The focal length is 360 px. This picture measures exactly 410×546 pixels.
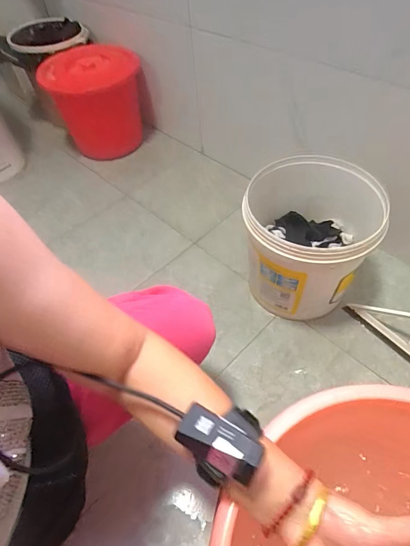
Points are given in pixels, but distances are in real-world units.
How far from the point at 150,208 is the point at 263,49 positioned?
0.50 m

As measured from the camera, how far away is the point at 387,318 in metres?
0.78

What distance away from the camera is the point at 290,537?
10.94 inches

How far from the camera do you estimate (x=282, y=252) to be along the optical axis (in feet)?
2.03

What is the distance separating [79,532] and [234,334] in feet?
1.48

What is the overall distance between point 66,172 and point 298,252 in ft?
2.89

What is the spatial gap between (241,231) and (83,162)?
2.076 feet

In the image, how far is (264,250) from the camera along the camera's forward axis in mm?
646

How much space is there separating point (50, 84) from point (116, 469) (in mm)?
1078

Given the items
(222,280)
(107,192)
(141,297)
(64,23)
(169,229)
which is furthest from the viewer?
(64,23)

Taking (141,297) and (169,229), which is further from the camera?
(169,229)

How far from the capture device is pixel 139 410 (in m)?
0.33

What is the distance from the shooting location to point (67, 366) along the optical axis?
0.29m

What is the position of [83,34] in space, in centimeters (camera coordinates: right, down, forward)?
(-41.6, -82.0, 122.7)

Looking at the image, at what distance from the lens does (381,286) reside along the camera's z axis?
0.84 metres

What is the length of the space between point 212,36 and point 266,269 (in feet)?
2.07

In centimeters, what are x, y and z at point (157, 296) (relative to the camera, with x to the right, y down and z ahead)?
(-6.7, 3.3, 50.4)

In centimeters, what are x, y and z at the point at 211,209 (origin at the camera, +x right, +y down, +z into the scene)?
(2.0, -18.6, 104.3)

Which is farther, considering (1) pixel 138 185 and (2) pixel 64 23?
(2) pixel 64 23

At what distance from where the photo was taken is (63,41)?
123.7 centimetres

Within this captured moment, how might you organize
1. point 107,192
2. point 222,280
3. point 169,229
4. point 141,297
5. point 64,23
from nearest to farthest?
point 141,297 → point 222,280 → point 169,229 → point 107,192 → point 64,23

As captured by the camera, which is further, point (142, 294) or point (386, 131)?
point (386, 131)

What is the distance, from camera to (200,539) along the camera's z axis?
57.0cm
